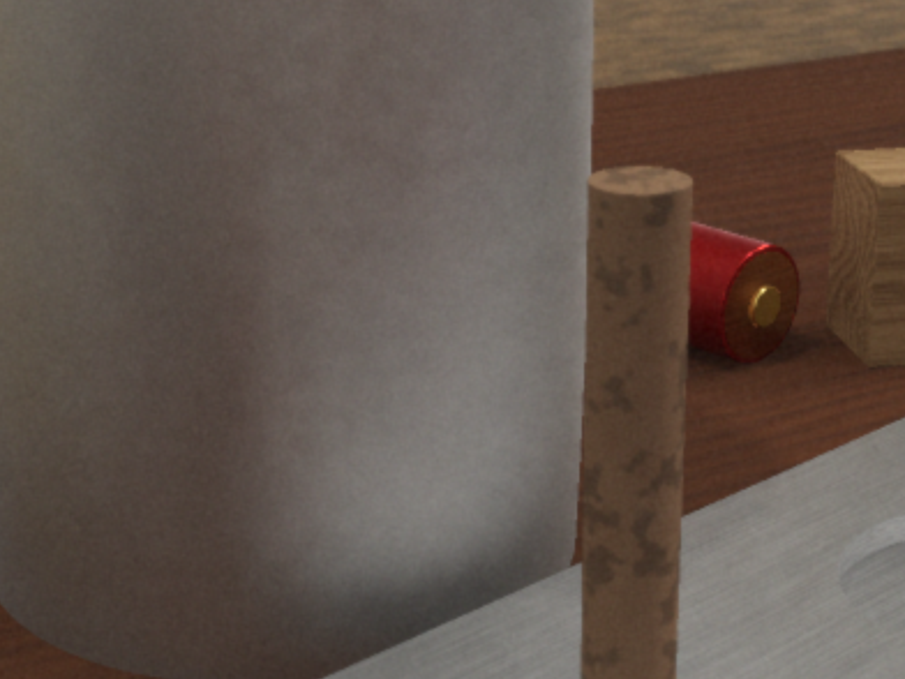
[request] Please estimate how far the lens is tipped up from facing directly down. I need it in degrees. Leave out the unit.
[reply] 69
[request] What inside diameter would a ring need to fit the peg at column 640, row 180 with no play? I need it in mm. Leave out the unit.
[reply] 10
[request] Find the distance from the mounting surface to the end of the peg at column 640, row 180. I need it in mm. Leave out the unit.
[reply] 62
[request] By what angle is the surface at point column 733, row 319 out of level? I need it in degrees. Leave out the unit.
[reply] 90
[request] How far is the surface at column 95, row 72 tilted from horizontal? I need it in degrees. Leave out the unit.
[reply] 90
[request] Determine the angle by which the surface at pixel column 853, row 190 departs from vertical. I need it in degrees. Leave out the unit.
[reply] 0
